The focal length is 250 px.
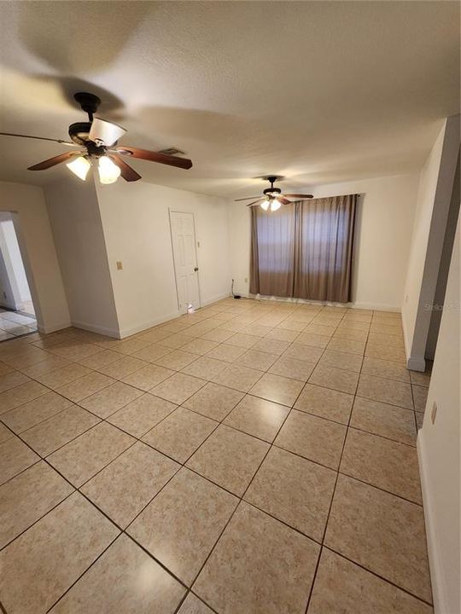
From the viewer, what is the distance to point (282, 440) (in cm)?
193

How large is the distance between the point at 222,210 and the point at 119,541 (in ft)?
19.2

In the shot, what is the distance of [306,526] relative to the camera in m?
1.36

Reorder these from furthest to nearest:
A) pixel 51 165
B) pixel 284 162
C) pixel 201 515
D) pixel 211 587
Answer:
pixel 284 162 → pixel 51 165 → pixel 201 515 → pixel 211 587

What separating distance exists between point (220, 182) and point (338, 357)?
338cm

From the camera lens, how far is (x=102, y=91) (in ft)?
5.35

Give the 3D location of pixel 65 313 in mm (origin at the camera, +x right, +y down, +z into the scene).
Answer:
(-3071, 119, 4629)

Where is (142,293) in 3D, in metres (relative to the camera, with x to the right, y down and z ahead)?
(-1.51, -0.23, 4.30)

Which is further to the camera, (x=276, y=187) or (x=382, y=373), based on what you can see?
(x=276, y=187)

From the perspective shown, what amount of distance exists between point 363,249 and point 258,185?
2.35 m

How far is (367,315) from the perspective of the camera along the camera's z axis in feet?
15.2

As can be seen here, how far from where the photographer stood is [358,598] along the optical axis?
3.53 feet

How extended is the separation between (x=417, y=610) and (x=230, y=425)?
4.41ft

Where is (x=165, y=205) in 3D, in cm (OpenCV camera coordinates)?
(-118, -184, 449)

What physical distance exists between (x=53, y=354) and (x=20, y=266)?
15.8ft

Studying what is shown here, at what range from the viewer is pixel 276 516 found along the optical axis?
4.63 feet

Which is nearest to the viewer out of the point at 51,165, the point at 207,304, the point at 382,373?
the point at 51,165

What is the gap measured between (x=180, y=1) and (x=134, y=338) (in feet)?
12.3

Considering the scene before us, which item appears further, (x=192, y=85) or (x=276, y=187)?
(x=276, y=187)

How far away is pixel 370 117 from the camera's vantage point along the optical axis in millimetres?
2107

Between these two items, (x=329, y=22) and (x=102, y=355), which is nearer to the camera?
(x=329, y=22)

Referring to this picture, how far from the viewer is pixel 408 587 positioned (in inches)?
43.3

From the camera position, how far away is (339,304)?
17.3 feet
